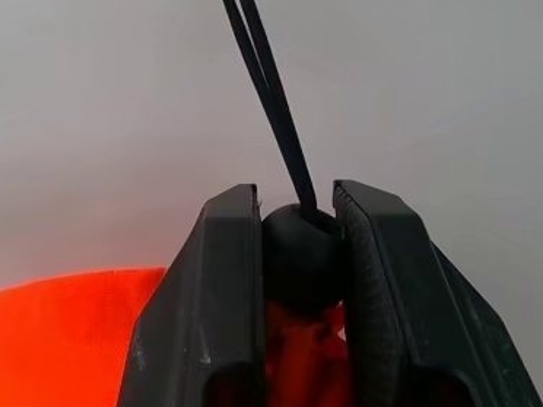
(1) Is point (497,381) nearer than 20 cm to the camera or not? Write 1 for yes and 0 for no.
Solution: 1
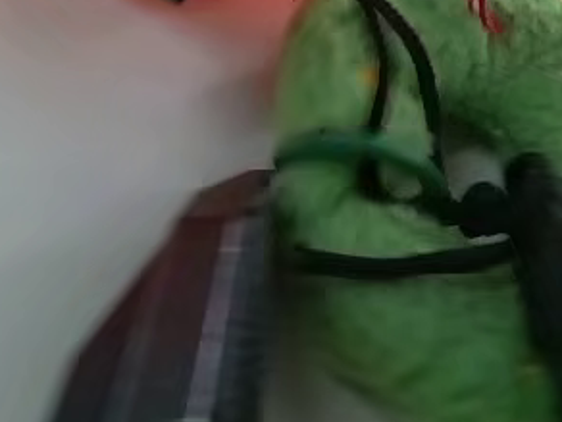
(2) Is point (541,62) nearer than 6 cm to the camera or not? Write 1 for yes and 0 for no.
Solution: 0
